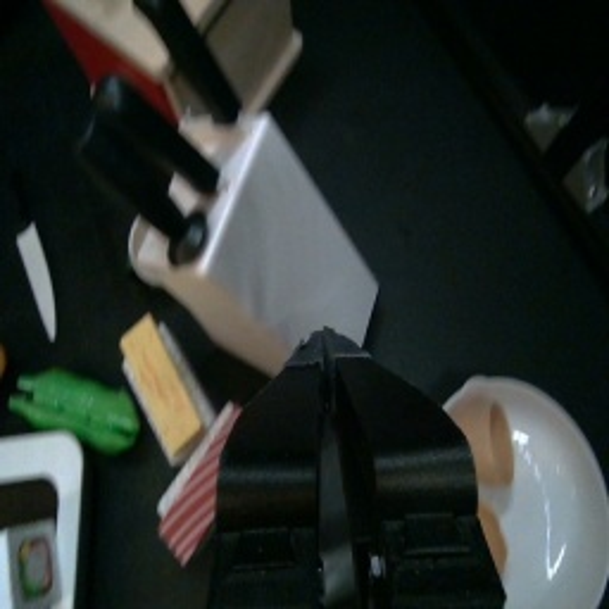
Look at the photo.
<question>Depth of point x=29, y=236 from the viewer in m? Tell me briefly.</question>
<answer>Point x=29, y=236 lies at roughly 0.319m from the camera.</answer>
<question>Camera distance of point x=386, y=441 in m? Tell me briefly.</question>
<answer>Point x=386, y=441 appears at a camera distance of 0.076m.</answer>
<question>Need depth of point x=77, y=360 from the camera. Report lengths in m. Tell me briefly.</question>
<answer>Point x=77, y=360 lies at roughly 0.287m from the camera.</answer>
